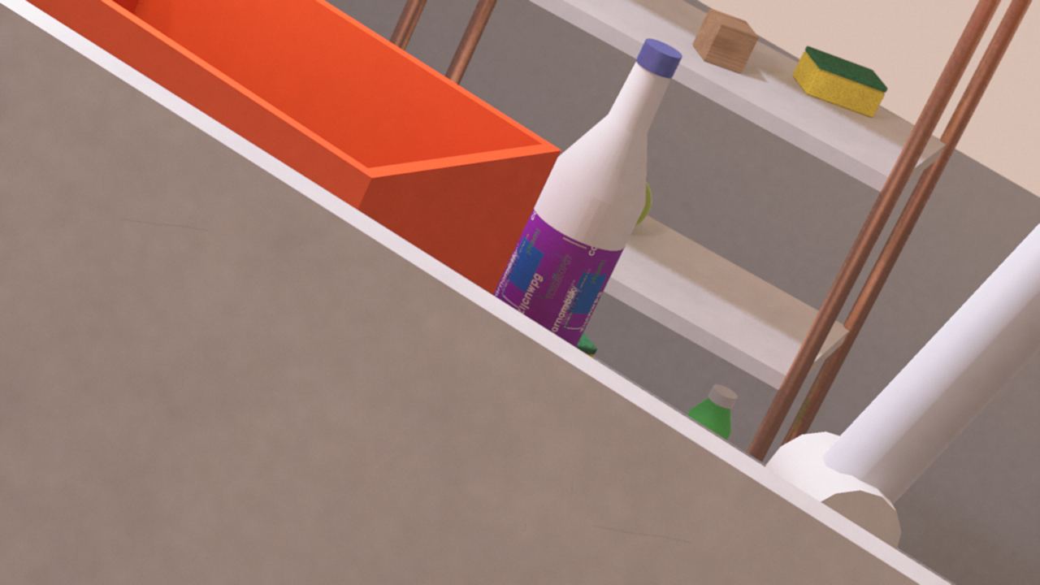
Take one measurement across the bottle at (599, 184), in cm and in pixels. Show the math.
Physical size ≈ 7.3 cm
Endpoints: (555, 163), (643, 206)
Apparent size = √((643 − 555)² + (206 − 163)²) = 98 px
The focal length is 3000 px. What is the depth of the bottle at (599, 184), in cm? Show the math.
Distance = focal length × physical size / apparent size = 3000 × 7.3 / 98 = 223.5 cm
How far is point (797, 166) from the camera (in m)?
5.83
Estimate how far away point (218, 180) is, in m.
1.40
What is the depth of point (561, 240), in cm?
222.0
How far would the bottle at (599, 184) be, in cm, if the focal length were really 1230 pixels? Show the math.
Distance = focal length × physical size / apparent size = 1230 × 7.3 / 98 = 91.6 cm
